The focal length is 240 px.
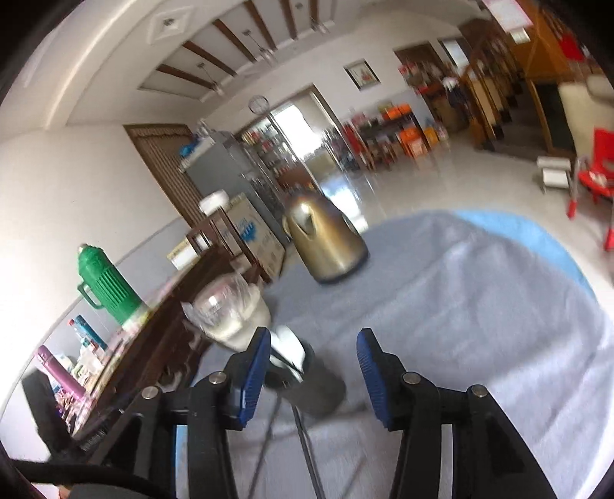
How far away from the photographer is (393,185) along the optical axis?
9.027ft

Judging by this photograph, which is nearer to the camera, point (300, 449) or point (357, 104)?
point (300, 449)

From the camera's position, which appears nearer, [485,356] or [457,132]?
[485,356]

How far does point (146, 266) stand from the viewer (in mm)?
1641

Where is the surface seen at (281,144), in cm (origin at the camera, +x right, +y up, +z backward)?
(-58.1, 242.5, -406.6)

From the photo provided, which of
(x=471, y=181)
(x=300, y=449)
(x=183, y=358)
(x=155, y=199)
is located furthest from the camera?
(x=155, y=199)

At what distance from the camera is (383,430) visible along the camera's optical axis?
23.4 centimetres

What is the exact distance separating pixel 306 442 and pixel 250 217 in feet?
7.772

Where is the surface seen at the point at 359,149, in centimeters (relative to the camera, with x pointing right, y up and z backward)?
(89.7, 224.0, -390.5)

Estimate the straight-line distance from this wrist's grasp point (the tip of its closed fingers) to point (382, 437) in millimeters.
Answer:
211

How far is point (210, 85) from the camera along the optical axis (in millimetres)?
2564

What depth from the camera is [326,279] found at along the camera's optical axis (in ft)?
1.904

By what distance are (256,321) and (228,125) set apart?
4.566 meters

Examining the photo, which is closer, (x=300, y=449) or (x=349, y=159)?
(x=300, y=449)

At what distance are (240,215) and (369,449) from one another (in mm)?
2286

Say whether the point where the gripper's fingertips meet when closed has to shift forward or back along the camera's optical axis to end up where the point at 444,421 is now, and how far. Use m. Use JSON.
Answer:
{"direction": "back", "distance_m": 0.069}

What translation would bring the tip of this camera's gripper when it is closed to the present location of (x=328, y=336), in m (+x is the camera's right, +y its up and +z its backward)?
(0.032, -0.088, -0.306)

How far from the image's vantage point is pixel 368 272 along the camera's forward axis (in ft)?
1.721

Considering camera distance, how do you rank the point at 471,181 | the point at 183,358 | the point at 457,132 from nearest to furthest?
1. the point at 183,358
2. the point at 471,181
3. the point at 457,132

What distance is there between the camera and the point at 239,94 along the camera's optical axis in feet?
11.123

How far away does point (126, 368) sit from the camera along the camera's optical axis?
1.332 ft

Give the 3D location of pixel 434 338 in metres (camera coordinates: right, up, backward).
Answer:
(0.178, -0.098, -0.299)

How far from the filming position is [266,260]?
7.512 feet

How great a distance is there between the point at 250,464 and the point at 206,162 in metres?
3.086

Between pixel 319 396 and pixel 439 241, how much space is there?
1.299 ft

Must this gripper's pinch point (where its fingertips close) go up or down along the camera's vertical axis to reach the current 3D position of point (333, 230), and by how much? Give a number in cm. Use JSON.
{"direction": "up", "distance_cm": 12.4}

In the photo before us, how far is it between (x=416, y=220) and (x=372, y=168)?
12.697 ft
